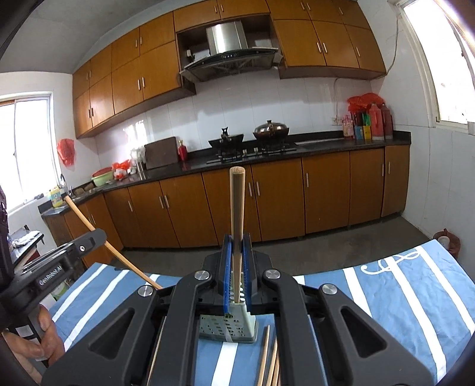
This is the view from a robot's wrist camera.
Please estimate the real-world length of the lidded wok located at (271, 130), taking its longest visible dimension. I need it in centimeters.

~29.3 cm.

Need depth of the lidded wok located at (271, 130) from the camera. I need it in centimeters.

~140.8 cm.

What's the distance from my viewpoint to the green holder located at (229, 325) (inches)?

~9.2 in.

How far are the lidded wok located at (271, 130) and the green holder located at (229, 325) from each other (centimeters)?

~140.5 cm.

